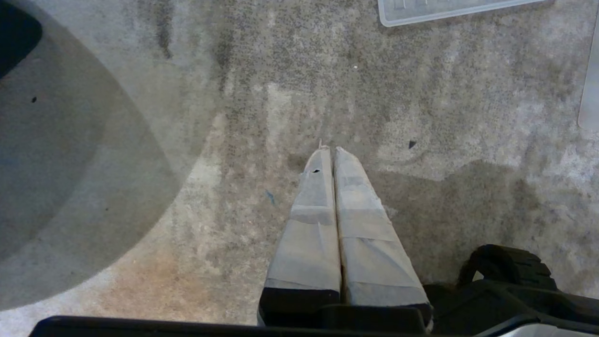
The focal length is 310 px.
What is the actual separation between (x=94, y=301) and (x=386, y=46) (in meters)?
0.690

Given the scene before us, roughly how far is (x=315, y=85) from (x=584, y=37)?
430 millimetres

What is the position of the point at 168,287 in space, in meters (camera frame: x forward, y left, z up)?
(0.563, 0.241, -0.219)

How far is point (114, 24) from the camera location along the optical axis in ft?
1.599

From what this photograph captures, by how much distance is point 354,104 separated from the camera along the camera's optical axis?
0.504 metres

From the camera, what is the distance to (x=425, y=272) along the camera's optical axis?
55.0 cm

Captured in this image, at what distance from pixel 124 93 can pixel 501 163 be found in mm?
640

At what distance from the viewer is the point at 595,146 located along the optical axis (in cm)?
51.0

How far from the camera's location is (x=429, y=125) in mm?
507

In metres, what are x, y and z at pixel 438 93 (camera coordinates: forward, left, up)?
(0.499, -0.225, 0.121)

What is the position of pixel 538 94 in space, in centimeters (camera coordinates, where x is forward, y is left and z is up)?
(49.7, -39.1, 12.0)

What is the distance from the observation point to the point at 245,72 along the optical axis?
0.497 meters

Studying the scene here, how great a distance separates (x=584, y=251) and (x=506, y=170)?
21.8 centimetres

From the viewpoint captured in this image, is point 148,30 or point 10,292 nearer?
point 148,30

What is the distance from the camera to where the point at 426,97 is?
500mm

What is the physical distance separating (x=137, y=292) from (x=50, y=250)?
0.175 m

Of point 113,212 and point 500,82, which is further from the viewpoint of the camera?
point 113,212

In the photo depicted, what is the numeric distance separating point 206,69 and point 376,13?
0.282m

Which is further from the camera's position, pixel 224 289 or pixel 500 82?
pixel 224 289

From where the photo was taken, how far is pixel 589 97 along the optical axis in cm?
49.6

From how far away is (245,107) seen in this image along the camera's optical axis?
506mm
